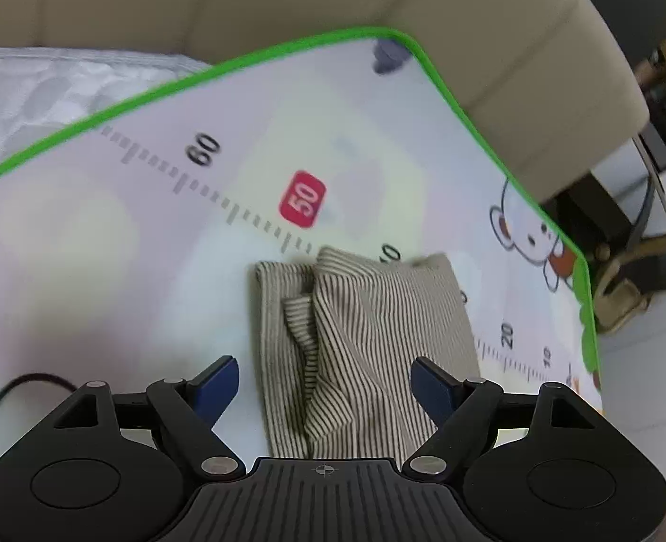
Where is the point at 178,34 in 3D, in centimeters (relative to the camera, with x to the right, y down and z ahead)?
(-16.3, -25.4, 28.7)

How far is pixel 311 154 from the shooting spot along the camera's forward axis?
32.8 cm

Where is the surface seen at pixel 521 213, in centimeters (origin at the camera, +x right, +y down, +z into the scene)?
(30.0, -9.0, 49.5)

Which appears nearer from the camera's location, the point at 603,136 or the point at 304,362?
the point at 304,362

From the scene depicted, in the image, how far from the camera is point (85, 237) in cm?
20.0

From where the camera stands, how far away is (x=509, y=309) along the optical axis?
41.9 cm

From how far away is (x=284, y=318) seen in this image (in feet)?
0.828

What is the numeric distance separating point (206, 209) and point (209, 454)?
22.8 cm

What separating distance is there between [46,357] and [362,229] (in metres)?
0.286

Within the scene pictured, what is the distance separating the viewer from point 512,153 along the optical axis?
0.491m

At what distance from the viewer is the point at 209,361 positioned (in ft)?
0.727

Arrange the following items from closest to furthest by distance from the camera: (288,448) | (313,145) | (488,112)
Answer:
1. (288,448)
2. (313,145)
3. (488,112)

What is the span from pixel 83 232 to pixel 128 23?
246 millimetres

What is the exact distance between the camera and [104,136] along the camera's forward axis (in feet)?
0.743

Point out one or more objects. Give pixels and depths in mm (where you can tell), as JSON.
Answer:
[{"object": "chair", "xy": [643, 276]}, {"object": "black cable", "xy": [38, 377]}, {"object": "beige sofa", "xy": [274, 6], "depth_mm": 280}, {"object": "play mat", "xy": [109, 258], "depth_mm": 206}]

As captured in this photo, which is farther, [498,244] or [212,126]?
[498,244]

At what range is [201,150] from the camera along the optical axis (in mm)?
269

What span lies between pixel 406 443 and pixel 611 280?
98.5 centimetres
